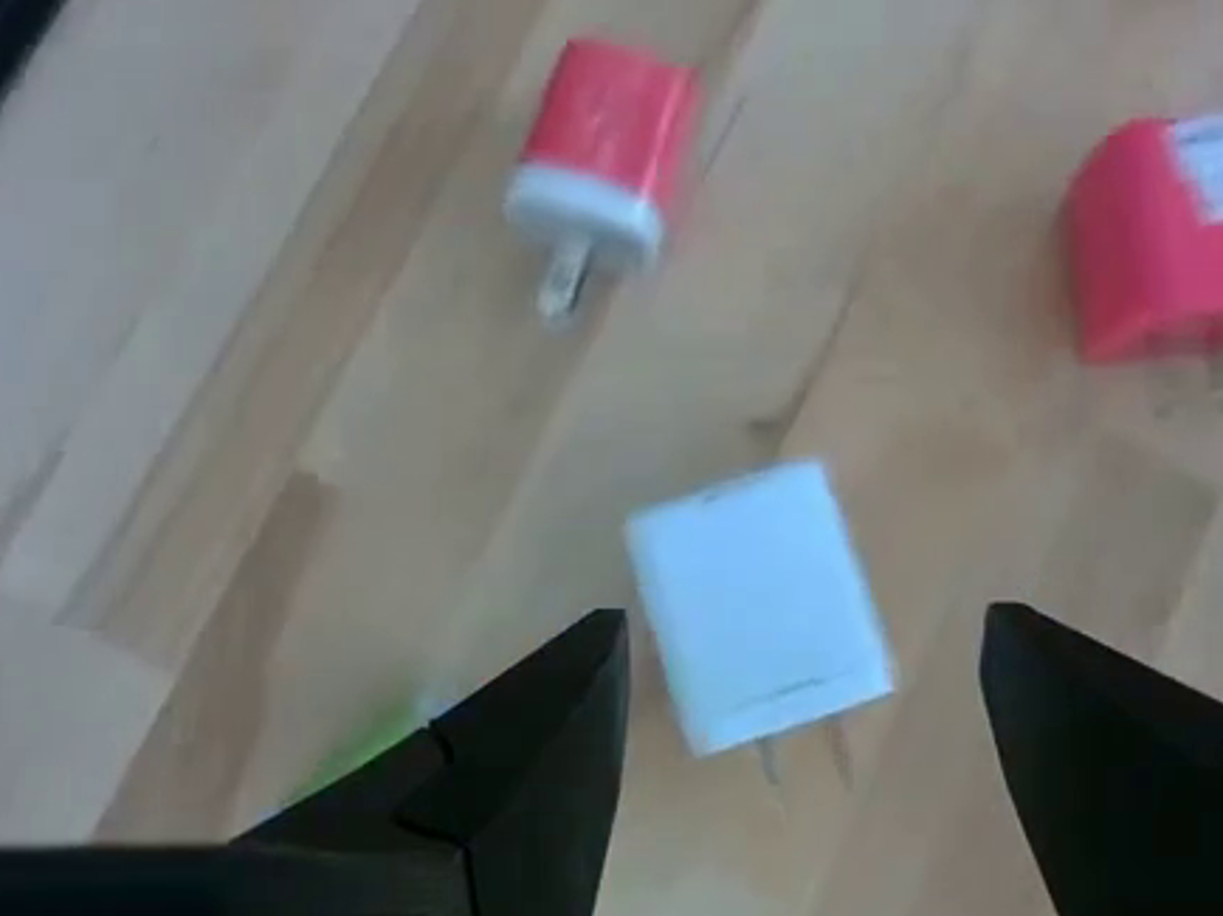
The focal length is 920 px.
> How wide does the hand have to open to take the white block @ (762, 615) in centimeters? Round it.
4
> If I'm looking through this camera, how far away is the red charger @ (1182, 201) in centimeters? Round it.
17
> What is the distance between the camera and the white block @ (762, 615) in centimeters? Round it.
16
